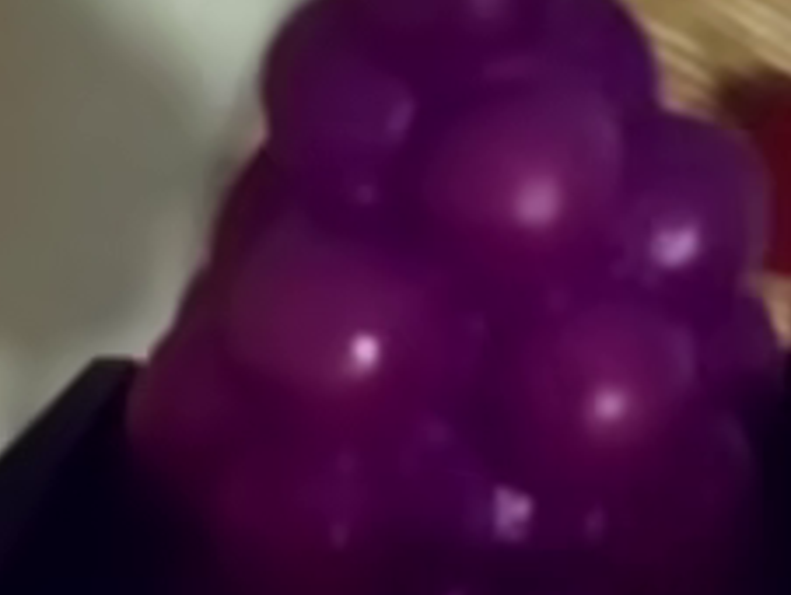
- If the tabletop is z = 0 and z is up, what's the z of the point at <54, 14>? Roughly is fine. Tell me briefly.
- Relative to the tabletop, the height of the point at <54, 14> is 0 millimeters.
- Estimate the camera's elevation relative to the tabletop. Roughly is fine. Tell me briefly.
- The camera is 330 millimeters above the tabletop.
